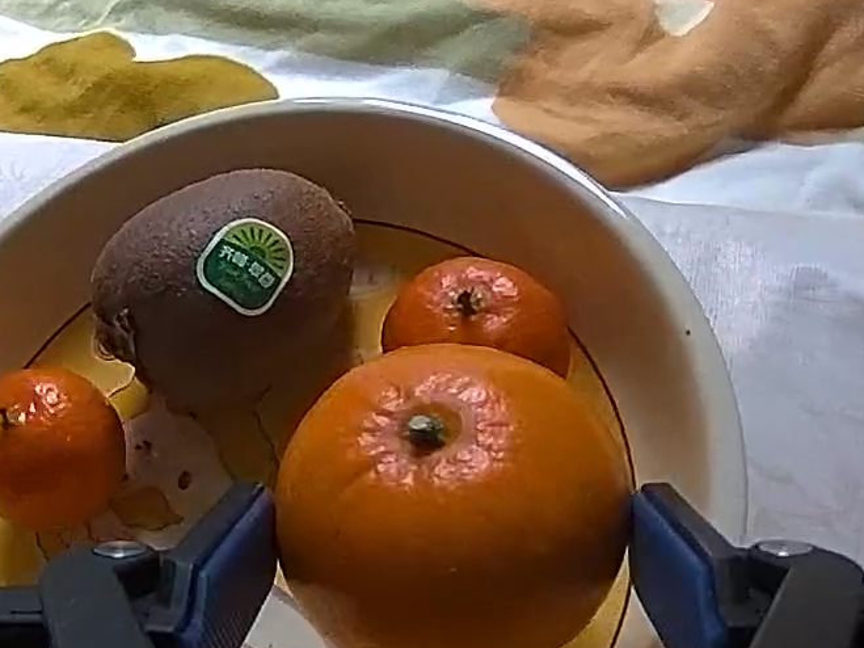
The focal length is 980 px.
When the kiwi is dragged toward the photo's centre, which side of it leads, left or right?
Right.

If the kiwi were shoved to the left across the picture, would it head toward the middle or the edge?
The edge.

